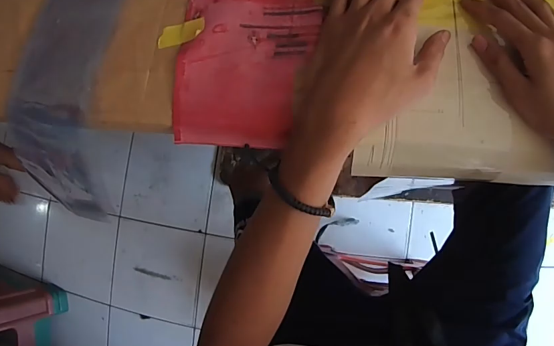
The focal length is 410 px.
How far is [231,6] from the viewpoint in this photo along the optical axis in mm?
338

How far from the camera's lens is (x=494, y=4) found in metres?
0.30

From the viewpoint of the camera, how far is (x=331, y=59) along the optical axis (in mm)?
296

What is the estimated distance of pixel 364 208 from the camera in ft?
3.75

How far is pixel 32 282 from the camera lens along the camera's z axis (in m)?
1.23

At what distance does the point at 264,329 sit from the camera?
1.133 feet

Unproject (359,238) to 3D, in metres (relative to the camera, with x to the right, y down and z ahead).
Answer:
(0.231, 0.185, 1.131)

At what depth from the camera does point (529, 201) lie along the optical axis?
420mm

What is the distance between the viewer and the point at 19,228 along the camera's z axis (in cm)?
125.7

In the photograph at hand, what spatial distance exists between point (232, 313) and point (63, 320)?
113.2 centimetres

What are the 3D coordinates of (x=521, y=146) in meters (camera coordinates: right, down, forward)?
(0.206, -0.020, 0.304)

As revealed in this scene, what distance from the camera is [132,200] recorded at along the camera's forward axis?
49.15 inches

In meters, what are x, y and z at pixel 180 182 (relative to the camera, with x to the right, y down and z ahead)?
(-0.292, 0.031, 1.228)
